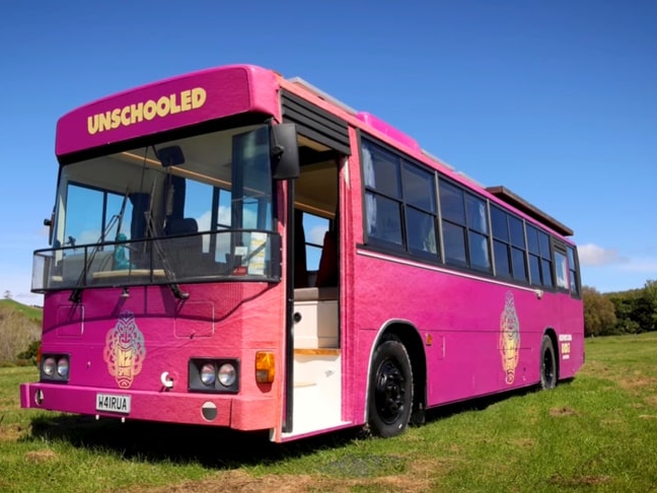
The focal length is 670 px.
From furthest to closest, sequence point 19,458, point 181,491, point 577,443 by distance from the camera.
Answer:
point 577,443, point 19,458, point 181,491

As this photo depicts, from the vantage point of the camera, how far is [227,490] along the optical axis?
4669 mm

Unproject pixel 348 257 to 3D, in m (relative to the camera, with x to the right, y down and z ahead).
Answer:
(0.19, 0.10, 6.37)

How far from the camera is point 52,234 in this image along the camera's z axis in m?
6.55

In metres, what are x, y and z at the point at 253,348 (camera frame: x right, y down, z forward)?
(-0.58, 0.79, 5.19)

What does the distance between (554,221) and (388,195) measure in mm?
8666

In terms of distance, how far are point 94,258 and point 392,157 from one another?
3396 mm

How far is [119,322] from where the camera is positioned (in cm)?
581

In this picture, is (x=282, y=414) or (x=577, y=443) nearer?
(x=282, y=414)

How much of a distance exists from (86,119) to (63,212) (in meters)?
0.94

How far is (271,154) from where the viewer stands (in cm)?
536

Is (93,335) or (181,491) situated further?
(93,335)

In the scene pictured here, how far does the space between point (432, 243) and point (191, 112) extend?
3.69 metres

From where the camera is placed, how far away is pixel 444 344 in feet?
27.4

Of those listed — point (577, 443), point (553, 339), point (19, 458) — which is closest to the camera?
point (19, 458)

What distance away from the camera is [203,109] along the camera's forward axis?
18.5ft

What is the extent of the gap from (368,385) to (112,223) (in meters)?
2.88

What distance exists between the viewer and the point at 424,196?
26.9 feet

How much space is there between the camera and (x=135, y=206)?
602cm

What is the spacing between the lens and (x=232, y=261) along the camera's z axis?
5.27m

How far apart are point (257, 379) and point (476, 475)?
1.87 m

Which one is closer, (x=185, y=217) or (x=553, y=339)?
(x=185, y=217)

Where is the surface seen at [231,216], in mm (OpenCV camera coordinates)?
(-793, -245, 5479)
